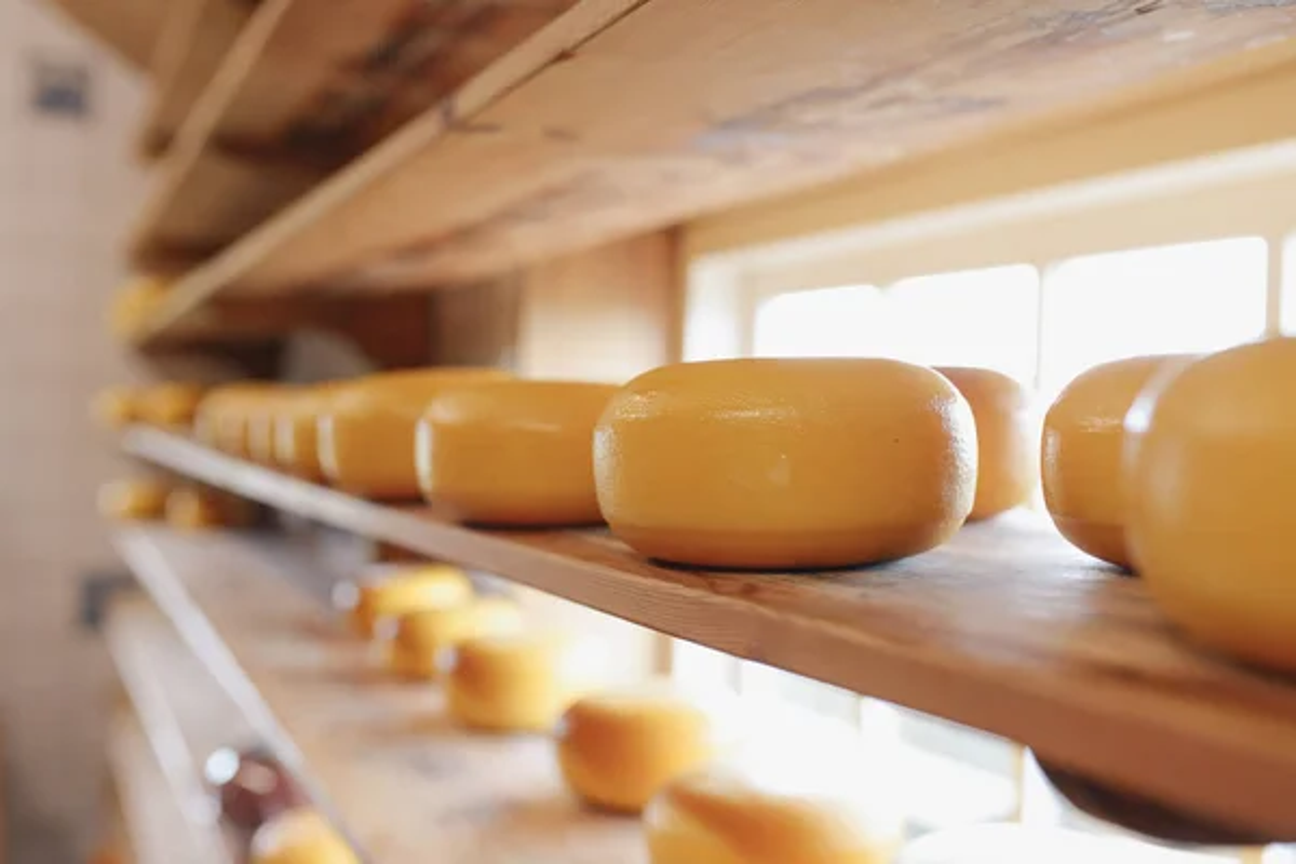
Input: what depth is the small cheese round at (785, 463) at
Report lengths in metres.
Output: 1.138m from the camera.
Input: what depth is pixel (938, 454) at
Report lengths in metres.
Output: 1.163m from the camera.
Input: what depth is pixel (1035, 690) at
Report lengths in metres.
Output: 0.914m from the camera.
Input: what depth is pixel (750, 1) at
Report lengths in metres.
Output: 1.178m from the camera.
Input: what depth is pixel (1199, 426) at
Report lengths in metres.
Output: 0.937m from the camera.
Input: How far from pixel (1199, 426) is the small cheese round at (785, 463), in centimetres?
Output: Close to 27.4cm.
